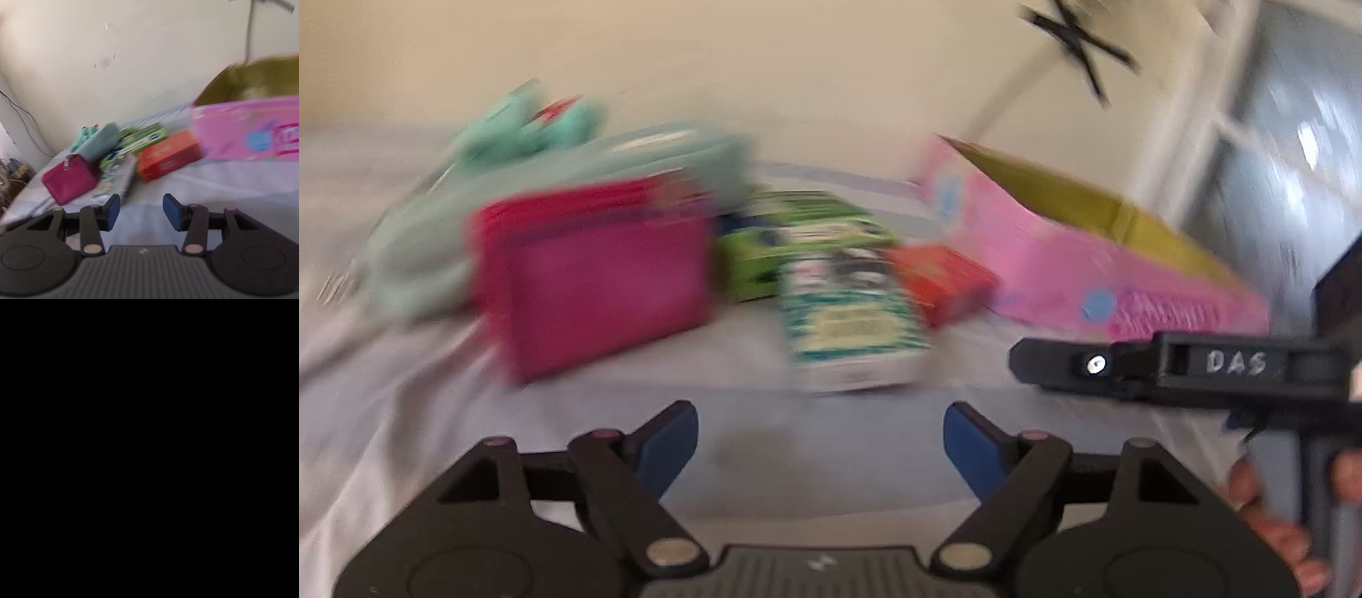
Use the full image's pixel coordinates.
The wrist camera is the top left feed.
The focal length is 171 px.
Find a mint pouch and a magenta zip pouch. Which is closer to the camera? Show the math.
Mint pouch: at (100, 140), depth ≈ 32.8 cm
Magenta zip pouch: at (70, 179), depth ≈ 29.4 cm
Comparison: 29.4 < 32.8
Closer to the camera: magenta zip pouch
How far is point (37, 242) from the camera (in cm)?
5.2
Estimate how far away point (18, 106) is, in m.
0.680
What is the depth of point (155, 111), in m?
0.523
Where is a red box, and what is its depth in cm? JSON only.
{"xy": [167, 154], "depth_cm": 23.6}
